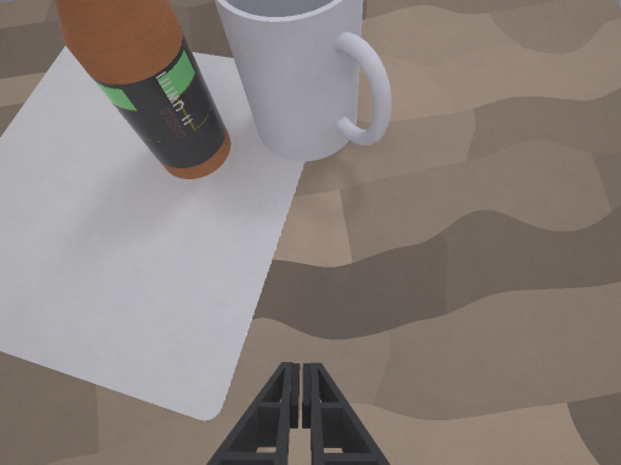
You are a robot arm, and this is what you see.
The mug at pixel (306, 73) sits 6.1 inches from the gripper's fingertips.
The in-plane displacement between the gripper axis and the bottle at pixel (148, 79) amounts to 3.1 inches to the left and 4.1 inches up.
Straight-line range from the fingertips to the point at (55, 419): 7.7 inches.
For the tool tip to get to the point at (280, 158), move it 0.7 inches to the left, 2.6 inches up and 7.2 inches forward.
